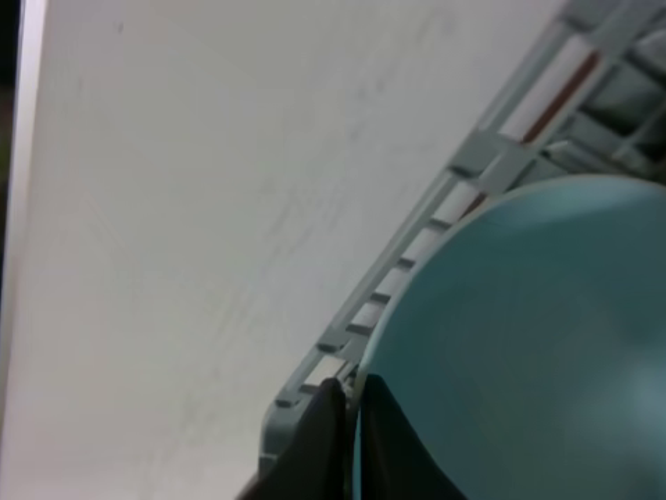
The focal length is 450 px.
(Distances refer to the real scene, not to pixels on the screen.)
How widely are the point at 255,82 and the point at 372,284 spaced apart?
17.1 centimetres

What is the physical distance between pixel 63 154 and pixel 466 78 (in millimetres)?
318

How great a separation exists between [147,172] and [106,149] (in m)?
0.034

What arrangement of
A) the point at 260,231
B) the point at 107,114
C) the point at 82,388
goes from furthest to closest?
the point at 82,388 → the point at 260,231 → the point at 107,114

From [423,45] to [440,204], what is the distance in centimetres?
12.1

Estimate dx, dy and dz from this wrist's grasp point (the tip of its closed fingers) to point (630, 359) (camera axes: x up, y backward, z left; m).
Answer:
(0.001, -0.039, -0.089)

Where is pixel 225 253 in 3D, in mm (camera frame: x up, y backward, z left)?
(-3, -428, 101)

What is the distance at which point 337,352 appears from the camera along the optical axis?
0.384m

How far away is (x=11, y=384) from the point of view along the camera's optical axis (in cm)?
52.9

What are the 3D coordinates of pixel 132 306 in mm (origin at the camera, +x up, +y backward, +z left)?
(-57, -463, 205)

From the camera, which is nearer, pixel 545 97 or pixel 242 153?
pixel 545 97

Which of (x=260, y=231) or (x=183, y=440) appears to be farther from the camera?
(x=183, y=440)

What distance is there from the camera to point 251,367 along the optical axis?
21.34 inches

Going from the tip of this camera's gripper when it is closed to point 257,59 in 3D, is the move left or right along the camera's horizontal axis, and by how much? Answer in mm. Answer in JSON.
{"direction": "left", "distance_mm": 55}

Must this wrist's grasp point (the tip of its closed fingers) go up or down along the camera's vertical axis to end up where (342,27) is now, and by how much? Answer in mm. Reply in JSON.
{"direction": "up", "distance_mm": 188}

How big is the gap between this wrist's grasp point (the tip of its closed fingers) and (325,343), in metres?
0.287

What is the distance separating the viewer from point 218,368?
0.539 metres

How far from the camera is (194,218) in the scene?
400 mm

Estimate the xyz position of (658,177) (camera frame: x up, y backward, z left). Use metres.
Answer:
(0.040, -0.240, -0.178)

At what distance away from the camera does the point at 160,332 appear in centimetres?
49.1

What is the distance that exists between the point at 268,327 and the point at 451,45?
13.05 inches

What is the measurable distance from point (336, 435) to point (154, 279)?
411mm

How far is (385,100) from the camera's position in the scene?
34.4 cm

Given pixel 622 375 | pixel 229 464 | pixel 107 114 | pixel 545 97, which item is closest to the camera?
pixel 622 375

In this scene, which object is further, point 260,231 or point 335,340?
point 260,231

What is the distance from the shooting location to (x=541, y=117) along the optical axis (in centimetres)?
25.4

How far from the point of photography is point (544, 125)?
0.257m
